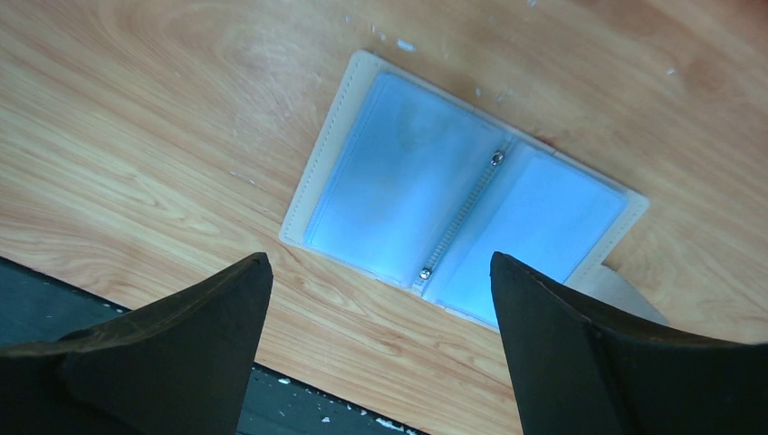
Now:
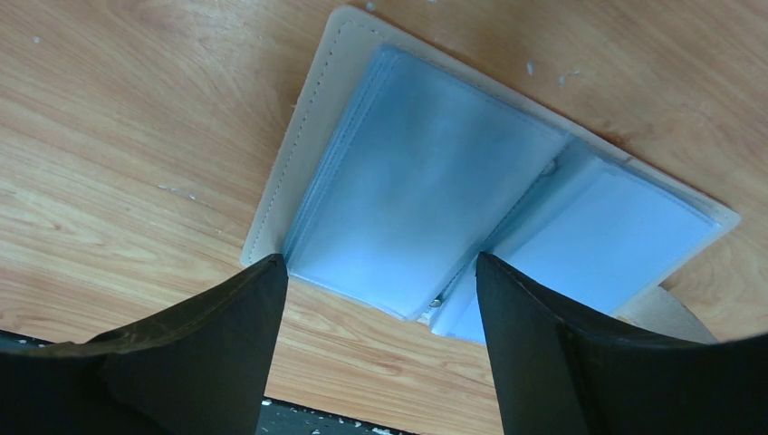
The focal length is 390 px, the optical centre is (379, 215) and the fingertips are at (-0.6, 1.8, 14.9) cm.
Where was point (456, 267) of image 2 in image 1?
[437, 242]
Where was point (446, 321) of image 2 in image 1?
[433, 292]
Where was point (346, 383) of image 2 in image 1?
[355, 363]
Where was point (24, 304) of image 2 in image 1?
[117, 270]
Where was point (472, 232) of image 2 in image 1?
[446, 211]
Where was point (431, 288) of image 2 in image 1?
[417, 258]
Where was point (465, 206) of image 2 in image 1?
[438, 187]
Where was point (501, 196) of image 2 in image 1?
[466, 179]
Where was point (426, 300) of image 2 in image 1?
[415, 270]
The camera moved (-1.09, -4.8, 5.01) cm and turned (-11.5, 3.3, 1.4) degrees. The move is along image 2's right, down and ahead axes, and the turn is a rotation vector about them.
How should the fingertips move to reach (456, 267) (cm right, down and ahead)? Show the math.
In image 1: (437, 242)
Lens distortion: small
With the camera's turn undone = (437, 242) rotated by (11.5, -3.3, -1.4) degrees = (414, 162)
Disparity in y = 162 - 267 = -105 px
Pixels from centre = 162 - 215 = -53 px
Depth = (focal length * move down - pixels from centre * move ahead) / disparity = (390 * (-4.8) - (-53) * 5.01) / (-105) = (-1872 - (-265.53)) / (-105) = -1606.47 / (-105) = 15.3 cm
Right of the camera = (x - centre x) * depth / focal length = (456 - 379) * 15.3 / 390 = 3.0 cm
Down from the camera = (y - centre y) * depth / focal length = (267 - 215) * 15.3 / 390 = 2.0 cm
From the fingertips = (right, down, depth) - fingertips = (3.0, 2.0, 15.3) - (-0.6, 1.8, 14.9) = (3.6, 0.2, 0.4) cm
Between the fingers? maybe
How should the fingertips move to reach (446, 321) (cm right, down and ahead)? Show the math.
In image 1: (433, 292)
Lens distortion: small
With the camera's turn undone = (433, 292) rotated by (11.5, -3.3, -1.4) degrees = (410, 211)
Disparity in y = 211 - 321 = -110 px
Pixels from centre = 211 - 215 = -4 px
Depth = (focal length * move down - pixels from centre * move ahead) / disparity = (390 * (-4.8) - (-4) * 5.01) / (-110) = (-1872 - (-20.04)) / (-110) = -1851.96 / (-110) = 16.8 cm
Right of the camera = (x - centre x) * depth / focal length = (446 - 379) * 16.8 / 390 = 2.9 cm
Down from the camera = (y - centre y) * depth / focal length = (321 - 215) * 16.8 / 390 = 4.6 cm
From the fingertips = (right, down, depth) - fingertips = (2.9, 4.6, 16.8) - (-0.6, 1.8, 14.9) = (3.5, 2.8, 1.9) cm
Between the fingers? no
